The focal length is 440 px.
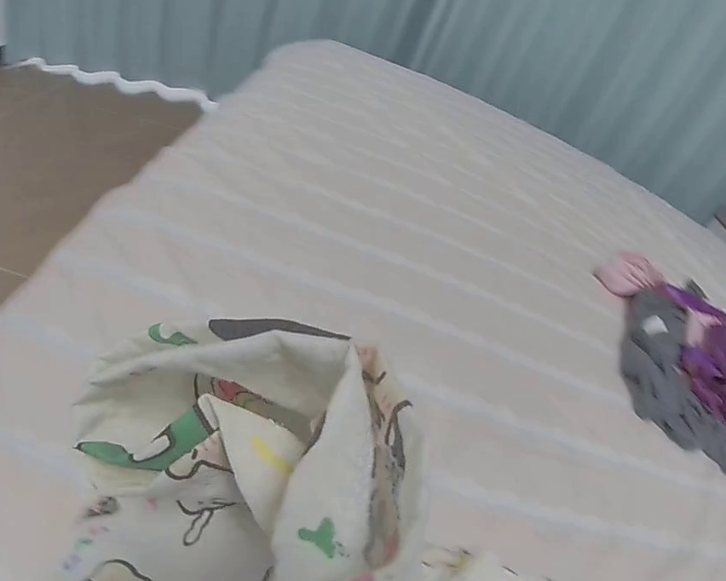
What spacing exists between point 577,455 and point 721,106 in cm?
165.7

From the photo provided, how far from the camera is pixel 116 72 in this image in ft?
4.977

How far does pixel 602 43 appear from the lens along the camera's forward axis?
1.243 m

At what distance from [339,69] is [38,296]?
2.686 feet

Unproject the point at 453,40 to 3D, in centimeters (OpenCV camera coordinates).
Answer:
(28.6, -79.4, 130.9)

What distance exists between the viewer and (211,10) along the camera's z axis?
134.9cm

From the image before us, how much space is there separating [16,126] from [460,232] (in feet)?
4.714

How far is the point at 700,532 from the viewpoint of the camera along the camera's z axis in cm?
32.4

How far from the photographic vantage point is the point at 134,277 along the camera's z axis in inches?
12.93

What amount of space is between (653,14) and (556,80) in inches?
15.62

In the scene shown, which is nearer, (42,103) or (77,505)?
(77,505)

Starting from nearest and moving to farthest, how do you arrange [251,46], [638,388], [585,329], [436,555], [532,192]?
[436,555]
[638,388]
[585,329]
[532,192]
[251,46]

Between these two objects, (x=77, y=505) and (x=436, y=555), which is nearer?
(x=77, y=505)

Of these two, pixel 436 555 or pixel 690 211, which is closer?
pixel 436 555

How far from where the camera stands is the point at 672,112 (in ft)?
4.380

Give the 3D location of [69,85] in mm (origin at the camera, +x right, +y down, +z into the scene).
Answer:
(-1107, -819, 1441)

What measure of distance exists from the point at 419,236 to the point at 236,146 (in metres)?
0.252

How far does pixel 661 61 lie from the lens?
1.237 metres

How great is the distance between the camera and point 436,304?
0.425 meters

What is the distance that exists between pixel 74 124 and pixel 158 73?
1.378ft

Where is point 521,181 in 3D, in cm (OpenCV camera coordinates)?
(28.2, -19.8, 76.7)

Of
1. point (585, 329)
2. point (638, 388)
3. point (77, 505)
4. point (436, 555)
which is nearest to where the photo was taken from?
point (77, 505)

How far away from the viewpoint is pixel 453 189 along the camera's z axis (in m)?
0.634
